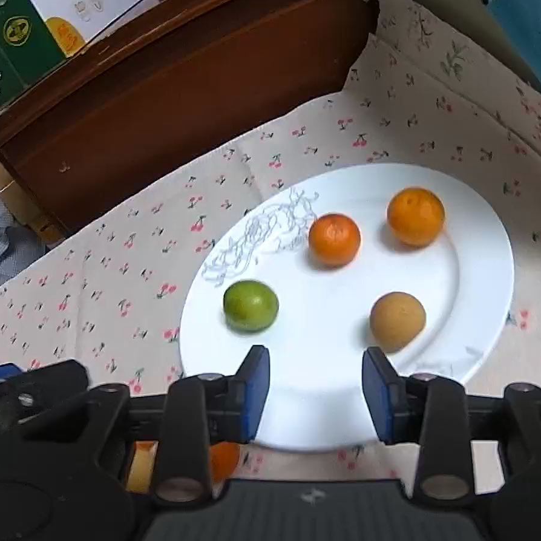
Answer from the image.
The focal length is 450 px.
The estimated width of the brown fruit seen at (397, 321) is 3 cm.
Of the white plate seen at (474, 280) and the green carton seen at (14, 6), the more distant from the viewpoint is the green carton.
The green fruit seen at (250, 307) is roughly 3 cm across.
